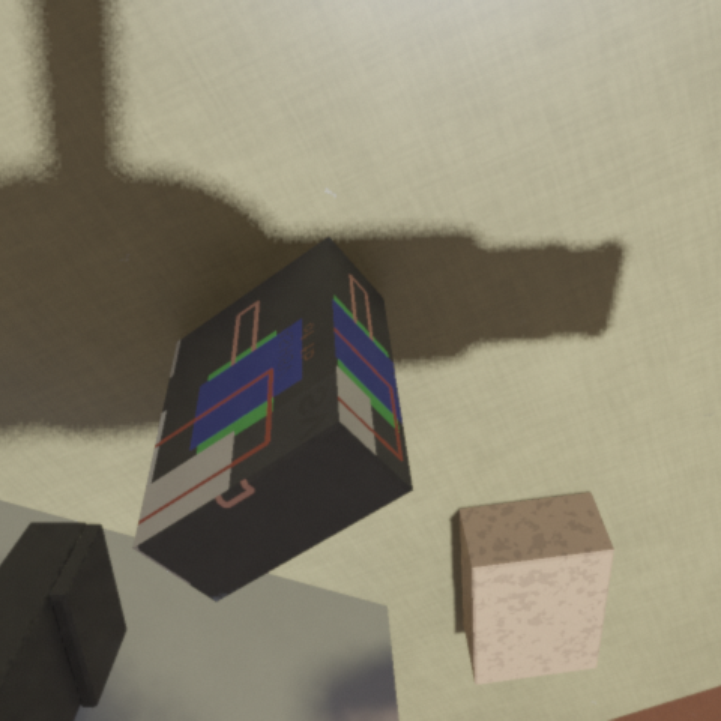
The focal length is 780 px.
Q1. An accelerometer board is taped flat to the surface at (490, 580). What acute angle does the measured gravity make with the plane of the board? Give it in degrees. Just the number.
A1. 90

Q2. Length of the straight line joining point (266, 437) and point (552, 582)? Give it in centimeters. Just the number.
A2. 13.7

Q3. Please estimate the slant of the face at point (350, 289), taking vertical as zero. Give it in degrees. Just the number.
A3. 0

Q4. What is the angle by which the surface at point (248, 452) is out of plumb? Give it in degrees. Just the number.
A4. 0

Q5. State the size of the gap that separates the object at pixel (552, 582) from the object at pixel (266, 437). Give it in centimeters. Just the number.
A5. 8.4

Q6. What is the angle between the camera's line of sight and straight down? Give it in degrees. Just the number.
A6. 37

